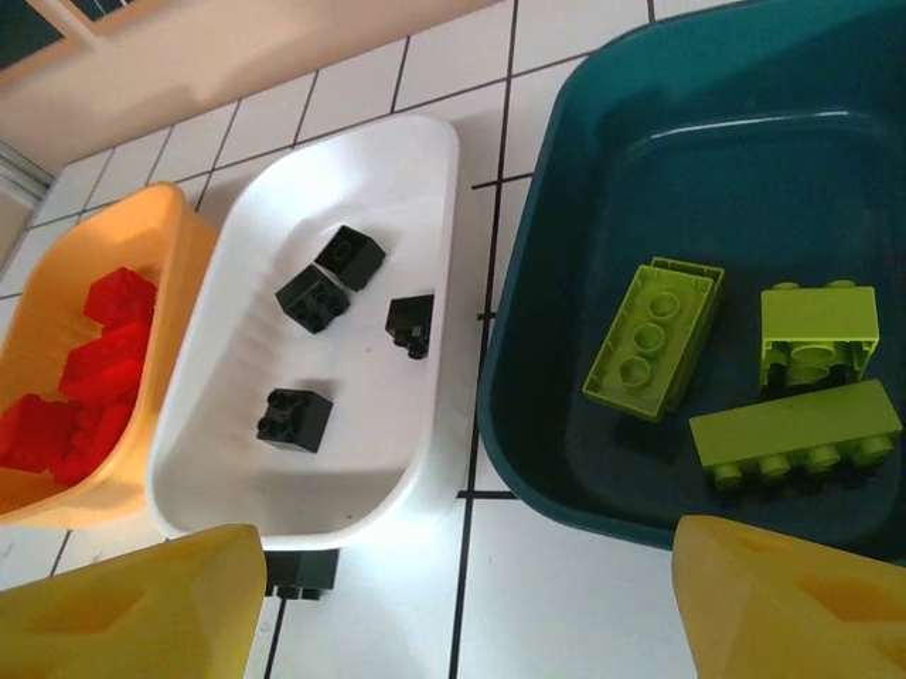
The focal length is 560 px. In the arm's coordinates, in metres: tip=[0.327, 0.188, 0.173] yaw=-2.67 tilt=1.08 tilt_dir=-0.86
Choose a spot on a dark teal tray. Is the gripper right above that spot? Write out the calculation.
Dark teal tray: pixel (793, 156)
Spot straight below the gripper: (636, 634)
Offset right in the picture ≈ 0.116 m
Offset up in the picture ≈ 0.206 m
Picture right, in the arm's axes = (cos(yaw), sin(yaw)) = (cos(-2.67), sin(-2.67)) = (-0.891, -0.454)
Picture up, in the arm's axes = (-sin(yaw), cos(yaw)) = (0.454, -0.891)
Move = offset right × picture right + offset up × picture up = 0.116 × (-0.891, -0.454) + 0.206 × (0.454, -0.891) = (-0.010, -0.236) m
Target = tip + move = (0.327, 0.188) + (-0.010, -0.236) = (0.317, -0.048) m
Length of the move = √((-0.010)² + (-0.236)²) = 0.236 m
Lined up (within 0.02 m)? 0.236 ≥ 0.02, so no
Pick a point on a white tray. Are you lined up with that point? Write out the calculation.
White tray: pixel (382, 467)
Spot straight below the gripper: (636, 634)
Offset right in the picture ≈ -0.115 m
Offset up in the picture ≈ 0.085 m
Picture right, in the arm's axes = (cos(yaw), sin(yaw)) = (cos(-2.67), sin(-2.67)) = (-0.891, -0.454)
Picture up, in the arm's axes = (-sin(yaw), cos(yaw)) = (0.454, -0.891)
Move = offset right × picture right + offset up × picture up = -0.115 × (-0.891, -0.454) + 0.085 × (0.454, -0.891) = (0.141, -0.024) m
Target = tip + move = (0.327, 0.188) + (0.141, -0.024) = (0.468, 0.164) m
Length of the move = √(0.141² + (-0.024)²) = 0.143 m
Lined up (within 0.02 m)? 0.143 ≥ 0.02, so no
